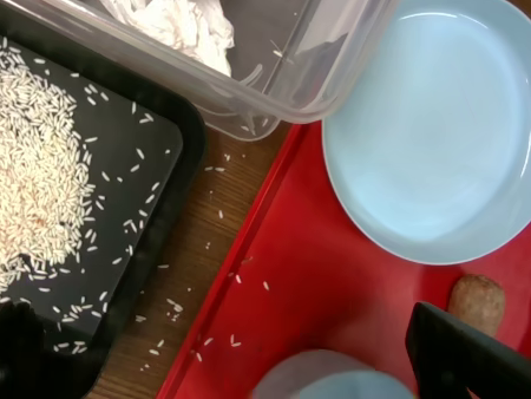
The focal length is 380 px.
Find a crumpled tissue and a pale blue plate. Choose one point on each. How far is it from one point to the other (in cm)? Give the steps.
Crumpled tissue: at (165, 17), depth ≈ 21.7 cm
Pale blue plate: at (443, 115), depth ≈ 27.2 cm
Offset across the image ≈ 19.5 cm
Depth offset = 27.2 - 21.7 = 5.5 cm
Total distance = √(offset across the image² + depth offset²) = √(19.5² + 5.5²) = 20.3 cm
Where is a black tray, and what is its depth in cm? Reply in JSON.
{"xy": [142, 151], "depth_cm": 24.1}
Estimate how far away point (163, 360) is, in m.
0.256
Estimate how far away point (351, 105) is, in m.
0.259
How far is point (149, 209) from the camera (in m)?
0.244
